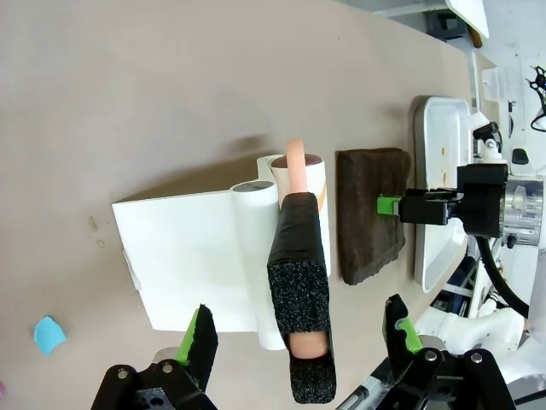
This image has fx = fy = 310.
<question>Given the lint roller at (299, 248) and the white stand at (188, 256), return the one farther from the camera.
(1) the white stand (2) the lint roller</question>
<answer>1</answer>
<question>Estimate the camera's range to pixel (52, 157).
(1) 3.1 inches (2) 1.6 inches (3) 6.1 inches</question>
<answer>3</answer>
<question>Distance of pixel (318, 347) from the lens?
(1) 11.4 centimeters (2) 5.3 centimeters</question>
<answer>1</answer>
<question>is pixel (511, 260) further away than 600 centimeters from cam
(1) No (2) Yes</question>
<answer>1</answer>
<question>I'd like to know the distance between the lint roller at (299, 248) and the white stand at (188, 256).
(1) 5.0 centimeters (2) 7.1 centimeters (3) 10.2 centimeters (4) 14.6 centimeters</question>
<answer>3</answer>
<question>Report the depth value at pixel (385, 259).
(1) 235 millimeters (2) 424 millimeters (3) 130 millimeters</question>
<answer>2</answer>
